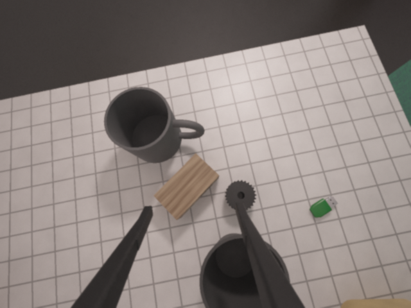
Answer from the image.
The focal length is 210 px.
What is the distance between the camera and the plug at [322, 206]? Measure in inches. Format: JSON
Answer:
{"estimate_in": 10.8}
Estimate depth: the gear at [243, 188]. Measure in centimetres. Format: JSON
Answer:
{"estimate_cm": 26.9}
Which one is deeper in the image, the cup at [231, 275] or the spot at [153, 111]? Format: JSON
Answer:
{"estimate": "spot at [153, 111]"}
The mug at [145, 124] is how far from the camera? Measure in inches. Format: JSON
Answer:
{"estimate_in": 12.4}
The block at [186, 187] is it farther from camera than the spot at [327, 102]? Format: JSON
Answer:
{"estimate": false}
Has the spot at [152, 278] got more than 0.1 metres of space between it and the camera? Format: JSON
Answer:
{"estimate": true}
